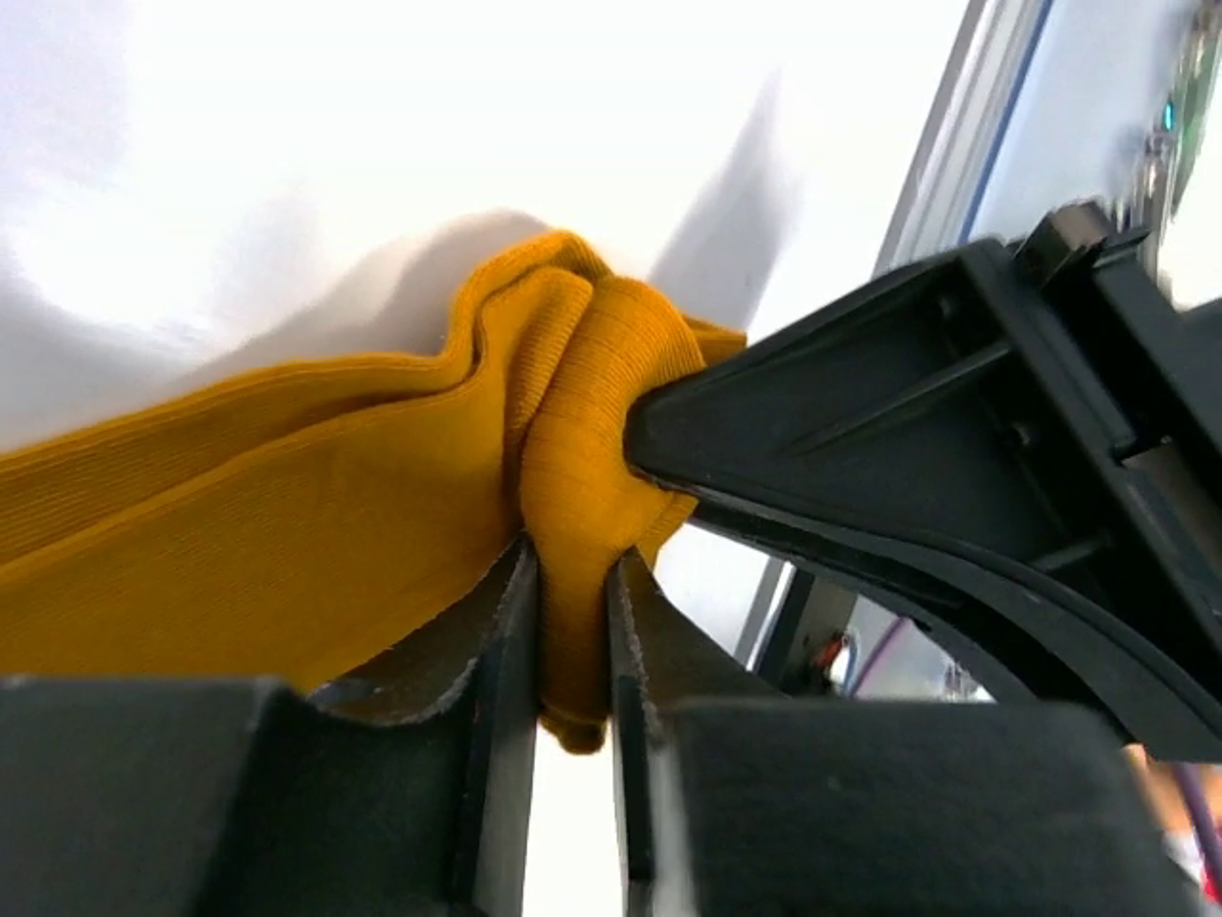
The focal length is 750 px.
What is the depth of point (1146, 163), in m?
0.749
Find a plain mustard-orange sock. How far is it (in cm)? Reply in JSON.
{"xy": [277, 520], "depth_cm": 11.3}
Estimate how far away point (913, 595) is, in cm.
16.3
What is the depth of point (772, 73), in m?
0.196
